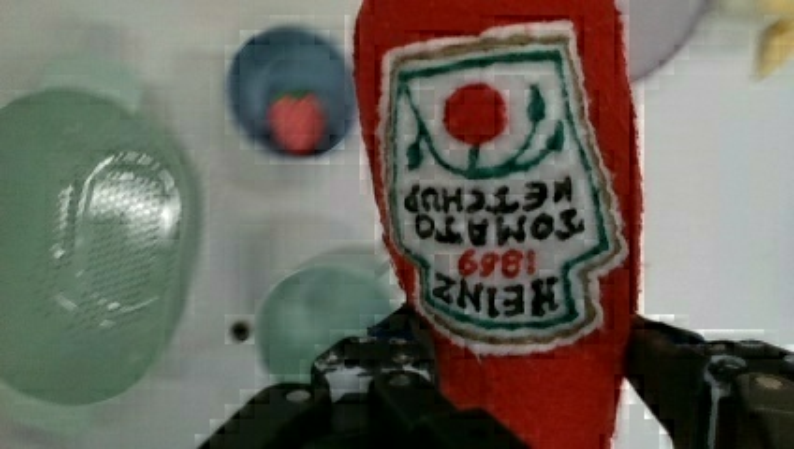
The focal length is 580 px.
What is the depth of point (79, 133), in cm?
48.5
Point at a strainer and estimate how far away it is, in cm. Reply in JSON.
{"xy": [92, 244], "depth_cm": 48.2}
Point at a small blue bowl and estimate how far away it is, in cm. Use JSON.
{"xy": [291, 88], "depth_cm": 48.7}
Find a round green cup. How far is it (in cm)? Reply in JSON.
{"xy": [323, 317], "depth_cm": 47.8}
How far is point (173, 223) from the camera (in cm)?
48.4
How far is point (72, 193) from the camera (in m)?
0.48
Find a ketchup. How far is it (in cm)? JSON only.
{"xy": [506, 188], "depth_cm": 13.5}
